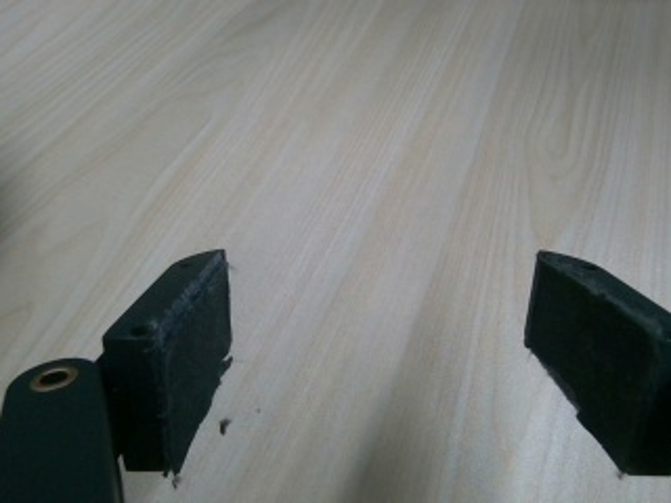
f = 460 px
<question>How much more remote from the camera is pixel column 548, row 162 than pixel column 382, row 464?</question>
<answer>2.8 inches</answer>
<question>Estimate the camera's range to pixel column 154, row 351.</question>
<answer>2.6 inches</answer>
<question>what's the gap in depth from pixel column 550, row 321 to pixel column 468, row 179</question>
<answer>4.2 inches</answer>
<question>Work out how far pixel column 661, row 313 is from the camera's viewpoint.</question>
<answer>2.8 inches</answer>
<question>From the camera's point of view, is pixel column 596, row 313 more than 6 inches away? True or false?</question>
<answer>false</answer>
